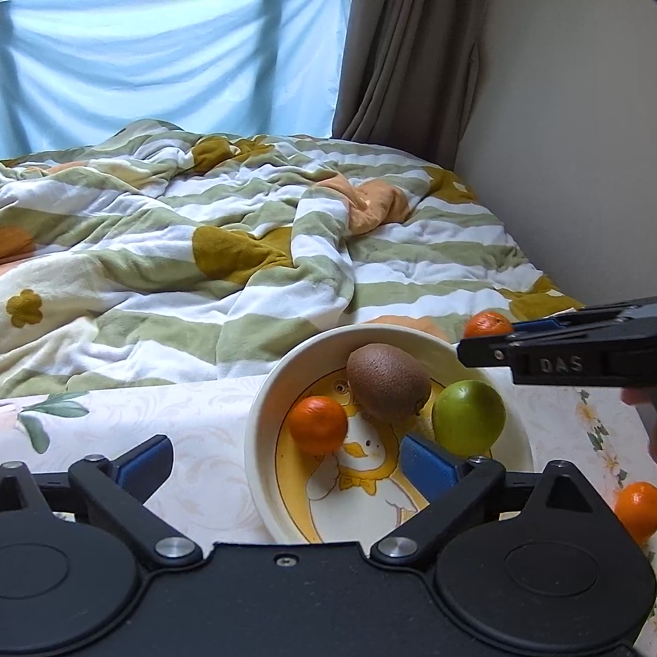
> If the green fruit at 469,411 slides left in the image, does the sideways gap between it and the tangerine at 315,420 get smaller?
yes
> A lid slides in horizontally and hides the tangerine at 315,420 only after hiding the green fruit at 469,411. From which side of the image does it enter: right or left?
right
